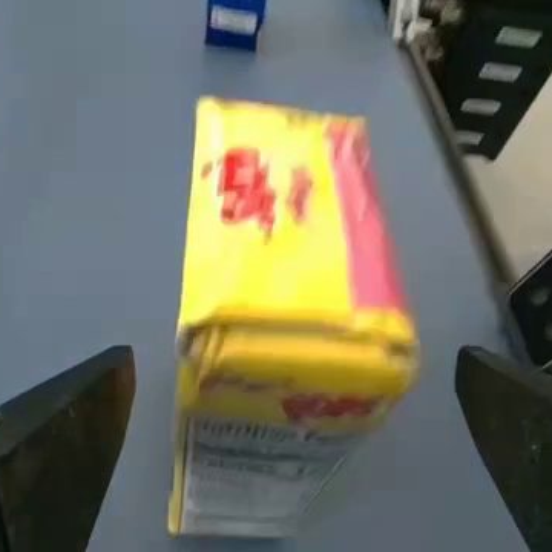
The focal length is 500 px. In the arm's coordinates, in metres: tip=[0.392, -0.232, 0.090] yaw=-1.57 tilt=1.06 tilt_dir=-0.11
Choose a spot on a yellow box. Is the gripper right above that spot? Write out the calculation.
Yellow box: at (298, 344)
Going straight down, the gripper lands at: (298, 367)
Offset right in the image ≈ -0.009 m
Offset up in the image ≈ -0.013 m, ignoring height (the point only appears above the landing spot because of the viewpoint)
Image right, in the arm's axes = (cos(yaw), sin(yaw)) = (cos(-1.57), sin(-1.57)) = (0.001, -1.000)
Image up, in the arm's axes = (-sin(yaw), cos(yaw)) = (1.000, 0.001)
Move = offset right × image right + offset up × image up = -0.009 × (0.001, -1.000) + (-0.013) × (1.000, 0.001) = (-0.013, 0.009) m
New position = tip + move = (0.392, -0.232) + (-0.013, 0.009) = (0.379, -0.223) m
Length of the move = √((-0.013)² + 0.009²) = 0.016 m
Lined up (within 0.02 m)? 0.016 < 0.02, so yes
